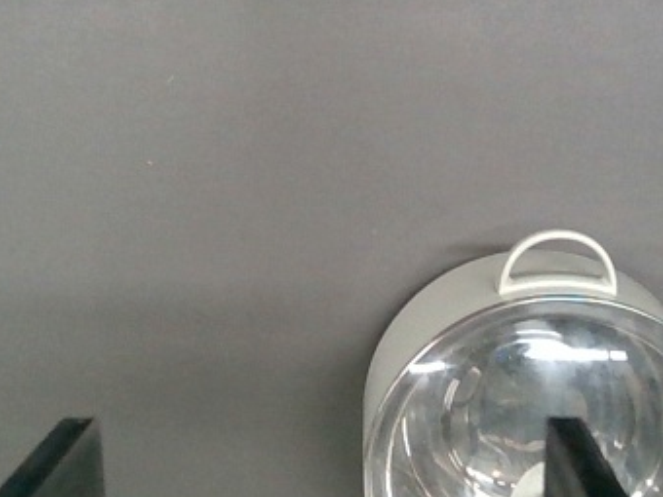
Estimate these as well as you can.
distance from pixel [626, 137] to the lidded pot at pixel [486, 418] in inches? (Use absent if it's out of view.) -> Approximately 9.3 in.
